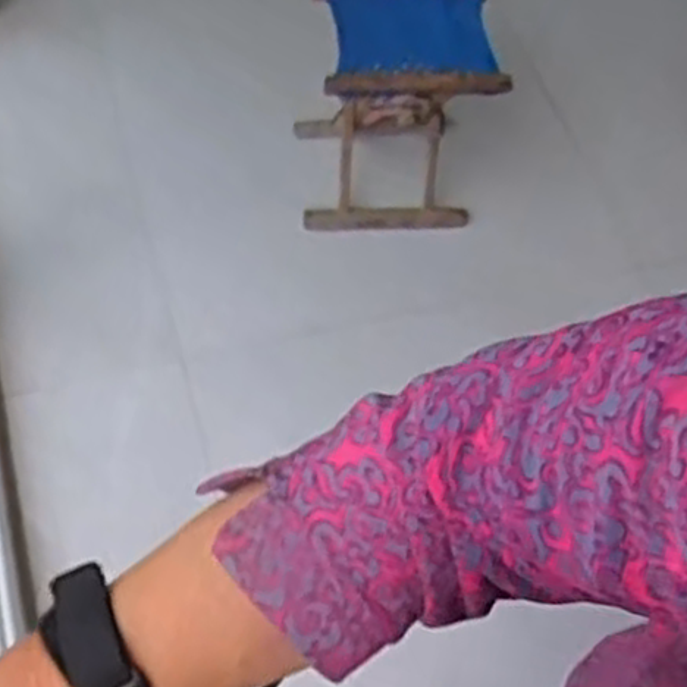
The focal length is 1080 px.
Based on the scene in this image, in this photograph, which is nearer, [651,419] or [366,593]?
[651,419]

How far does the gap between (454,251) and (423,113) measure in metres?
0.25

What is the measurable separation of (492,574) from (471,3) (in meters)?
1.43

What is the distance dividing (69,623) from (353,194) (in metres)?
1.56

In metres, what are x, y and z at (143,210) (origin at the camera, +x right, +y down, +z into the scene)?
(-0.335, -0.221, 1.784)

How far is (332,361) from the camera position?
1756 mm

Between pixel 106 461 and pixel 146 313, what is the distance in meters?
0.24

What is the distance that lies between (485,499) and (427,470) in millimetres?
24

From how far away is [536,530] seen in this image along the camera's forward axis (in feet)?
1.15

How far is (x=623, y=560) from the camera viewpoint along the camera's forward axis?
33.7 centimetres

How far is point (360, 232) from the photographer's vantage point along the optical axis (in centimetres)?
187.7

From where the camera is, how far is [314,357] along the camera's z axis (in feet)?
5.73

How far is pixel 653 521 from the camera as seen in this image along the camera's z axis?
31.6 cm

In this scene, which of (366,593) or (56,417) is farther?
(56,417)

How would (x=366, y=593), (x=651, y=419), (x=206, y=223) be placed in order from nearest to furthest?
(x=651, y=419) → (x=366, y=593) → (x=206, y=223)

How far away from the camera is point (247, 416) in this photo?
1.73 m

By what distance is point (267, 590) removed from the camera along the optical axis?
1.262 feet

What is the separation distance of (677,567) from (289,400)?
4.711 feet

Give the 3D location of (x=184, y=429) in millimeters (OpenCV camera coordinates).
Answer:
(-254, 137, 1694)

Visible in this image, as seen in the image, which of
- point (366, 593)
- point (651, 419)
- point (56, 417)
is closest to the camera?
point (651, 419)

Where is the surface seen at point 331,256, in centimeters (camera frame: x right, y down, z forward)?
(-2.3, -14.9, 185.2)

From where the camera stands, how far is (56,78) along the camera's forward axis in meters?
2.09
